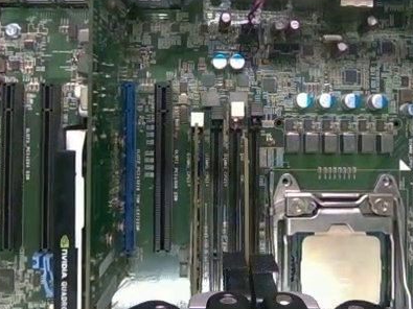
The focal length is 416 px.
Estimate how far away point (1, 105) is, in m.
0.217
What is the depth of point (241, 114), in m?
0.210
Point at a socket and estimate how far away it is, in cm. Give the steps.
Position in the image: (340, 259)
Edge pixels: (273, 245), (406, 245)
Size in pixels = 406 − 273 = 133 px
True size ≈ 7.3 cm
Distance = focal length × true size ÷ size in pixels = 416 × 7.3 ÷ 133 = 22.8 cm
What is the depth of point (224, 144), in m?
0.226
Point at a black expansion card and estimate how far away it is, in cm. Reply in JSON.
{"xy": [69, 242], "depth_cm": 15.7}
